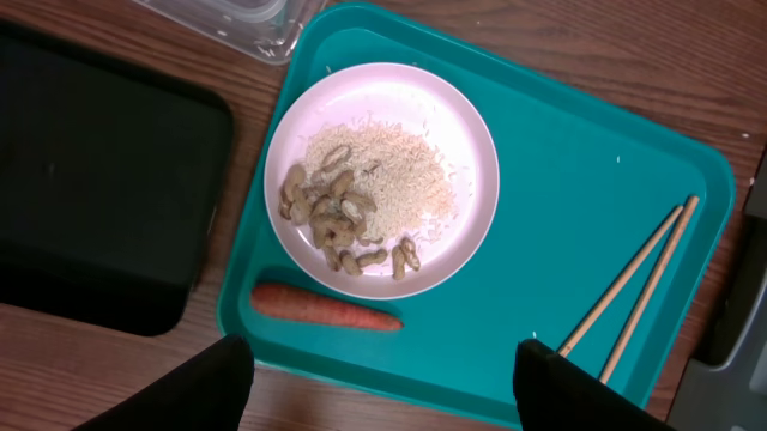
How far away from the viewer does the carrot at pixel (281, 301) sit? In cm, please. It's roughly 30.6 cm from the lens.
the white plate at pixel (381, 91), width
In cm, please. About 18.5 cm across.
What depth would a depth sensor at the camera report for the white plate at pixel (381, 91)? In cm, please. The camera is 30.8 cm from the white plate at pixel (381, 91).
